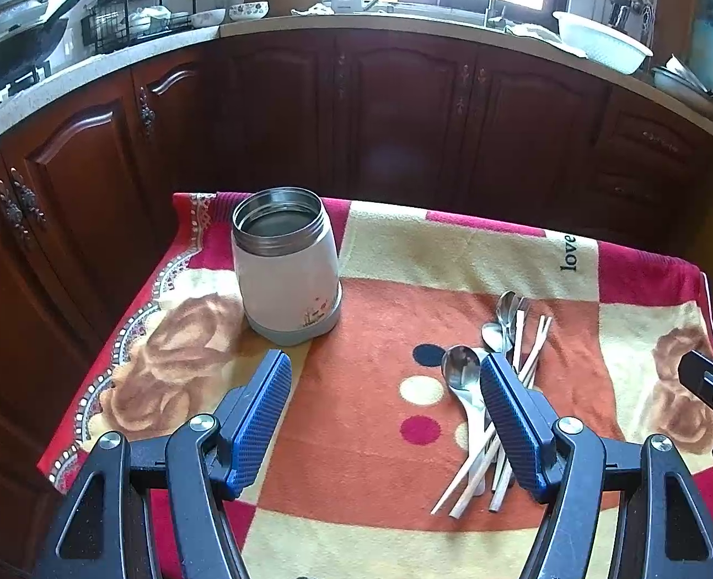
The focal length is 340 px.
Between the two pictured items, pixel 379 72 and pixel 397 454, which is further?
pixel 379 72

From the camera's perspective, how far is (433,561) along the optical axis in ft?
0.638

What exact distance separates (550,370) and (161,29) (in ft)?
5.075

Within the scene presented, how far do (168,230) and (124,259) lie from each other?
0.202 metres

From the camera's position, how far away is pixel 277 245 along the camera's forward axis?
0.852 feet

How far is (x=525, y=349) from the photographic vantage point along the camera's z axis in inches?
13.01

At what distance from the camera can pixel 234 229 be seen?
26.7 cm

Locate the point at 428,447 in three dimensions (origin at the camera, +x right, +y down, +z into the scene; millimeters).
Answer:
(59, 136, 265)

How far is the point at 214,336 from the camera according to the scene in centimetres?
34.1

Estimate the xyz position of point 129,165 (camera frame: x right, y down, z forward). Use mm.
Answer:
(-584, -303, 680)

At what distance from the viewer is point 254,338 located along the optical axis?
0.340 m

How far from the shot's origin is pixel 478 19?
0.994 m

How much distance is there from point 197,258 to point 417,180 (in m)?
0.820

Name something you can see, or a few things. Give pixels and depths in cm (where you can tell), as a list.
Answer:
- dish rack (135,10)
- open white steel-rimmed jar (287,269): 27.4 cm

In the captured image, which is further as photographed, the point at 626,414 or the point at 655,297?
the point at 655,297

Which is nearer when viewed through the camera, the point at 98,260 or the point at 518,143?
the point at 98,260

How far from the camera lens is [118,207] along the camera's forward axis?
0.682 m

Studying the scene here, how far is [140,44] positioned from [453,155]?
951 mm
